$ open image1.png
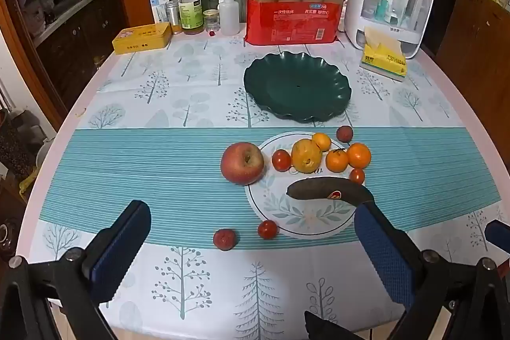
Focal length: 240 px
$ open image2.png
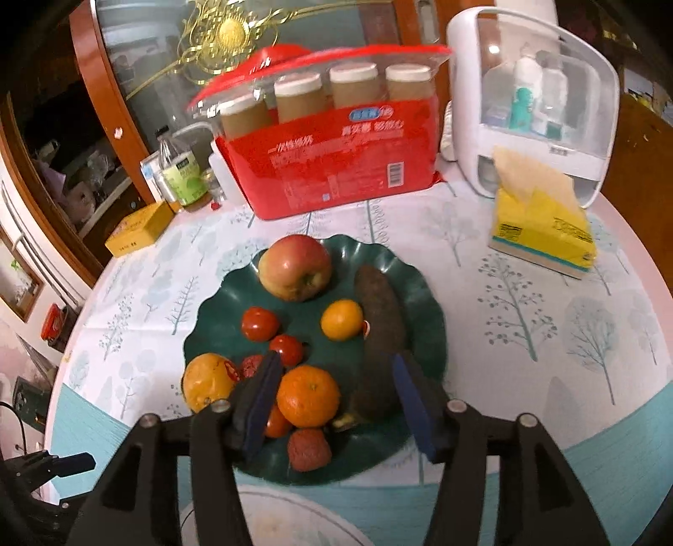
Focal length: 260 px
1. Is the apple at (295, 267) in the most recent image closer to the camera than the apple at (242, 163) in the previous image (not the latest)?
yep
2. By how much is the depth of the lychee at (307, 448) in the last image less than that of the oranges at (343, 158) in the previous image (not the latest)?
23.9 cm
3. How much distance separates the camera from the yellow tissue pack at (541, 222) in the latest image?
~20.1 cm
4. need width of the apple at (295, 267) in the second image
~6.4 cm
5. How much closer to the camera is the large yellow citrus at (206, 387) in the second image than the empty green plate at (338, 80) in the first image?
38.2 cm
